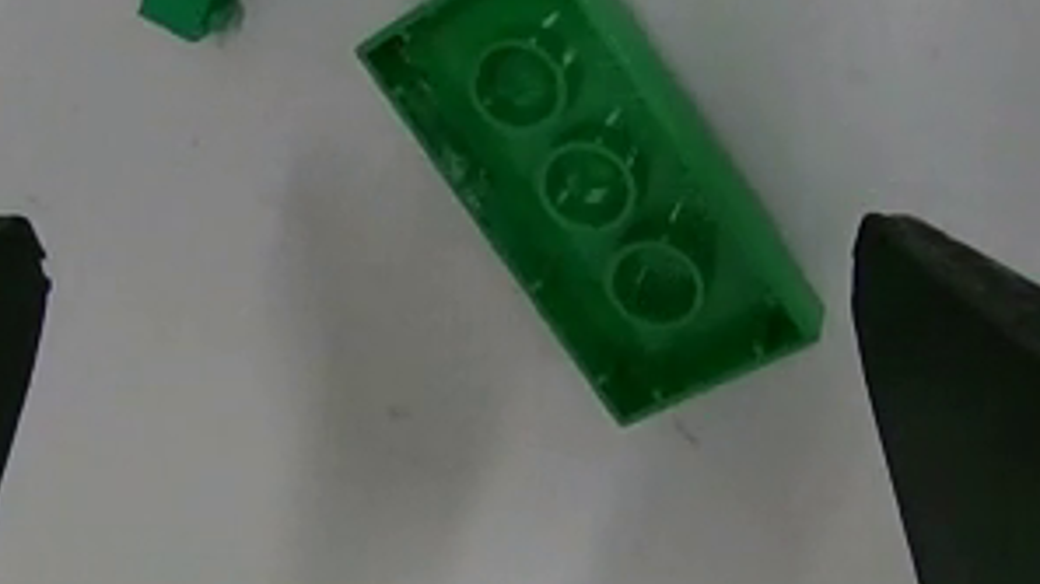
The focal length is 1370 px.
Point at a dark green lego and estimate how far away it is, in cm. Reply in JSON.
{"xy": [537, 96], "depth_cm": 18.0}
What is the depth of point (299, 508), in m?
0.229
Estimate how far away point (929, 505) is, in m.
0.125
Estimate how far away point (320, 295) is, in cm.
21.2
